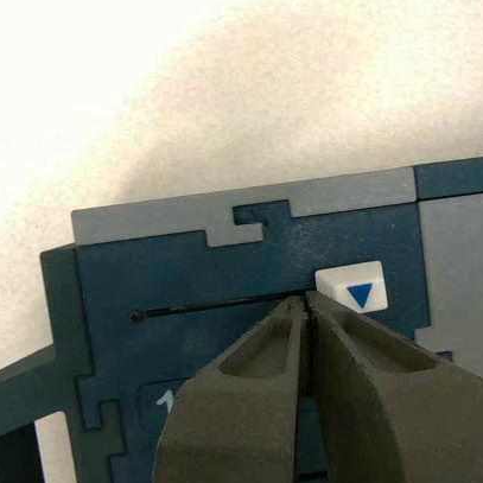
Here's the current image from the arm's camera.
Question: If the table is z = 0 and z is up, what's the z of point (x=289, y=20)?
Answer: 0 mm

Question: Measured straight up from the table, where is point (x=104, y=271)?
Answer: 87 mm

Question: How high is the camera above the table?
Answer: 233 mm

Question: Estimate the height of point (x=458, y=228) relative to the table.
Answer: 87 mm

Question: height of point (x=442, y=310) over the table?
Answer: 87 mm

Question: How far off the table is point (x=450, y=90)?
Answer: 0 mm

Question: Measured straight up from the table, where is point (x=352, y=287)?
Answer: 93 mm

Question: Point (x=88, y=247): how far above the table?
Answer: 87 mm

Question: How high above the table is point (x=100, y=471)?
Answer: 88 mm

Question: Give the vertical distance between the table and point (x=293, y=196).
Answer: 87 mm

